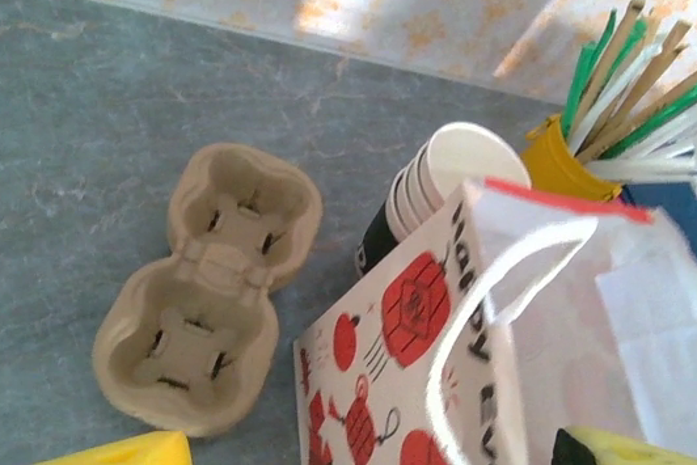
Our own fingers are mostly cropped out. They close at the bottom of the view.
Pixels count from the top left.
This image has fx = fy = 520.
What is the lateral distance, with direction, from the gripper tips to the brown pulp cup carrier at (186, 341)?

Close to 13.0 centimetres left.

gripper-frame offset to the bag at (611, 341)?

It's 12.9 centimetres right, 8.3 centimetres down and 16.0 centimetres forward.

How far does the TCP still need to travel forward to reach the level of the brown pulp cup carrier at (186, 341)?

23.5 centimetres.

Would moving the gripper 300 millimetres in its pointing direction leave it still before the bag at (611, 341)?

No.

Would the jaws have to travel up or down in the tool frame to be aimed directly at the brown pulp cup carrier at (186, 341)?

The gripper should go down.

